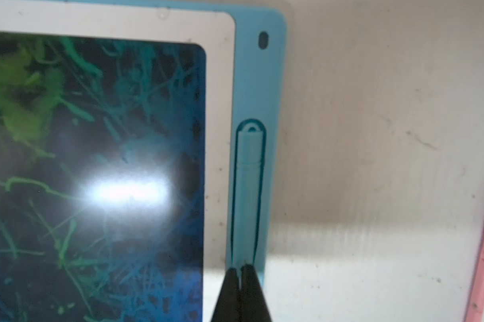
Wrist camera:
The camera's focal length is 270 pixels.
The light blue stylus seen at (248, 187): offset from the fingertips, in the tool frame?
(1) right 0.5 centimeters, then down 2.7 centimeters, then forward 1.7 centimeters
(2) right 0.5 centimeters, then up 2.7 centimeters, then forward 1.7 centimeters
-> 2
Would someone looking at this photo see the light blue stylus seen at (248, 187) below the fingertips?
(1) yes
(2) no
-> 2
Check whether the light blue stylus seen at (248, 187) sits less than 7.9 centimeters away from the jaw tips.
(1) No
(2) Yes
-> 2
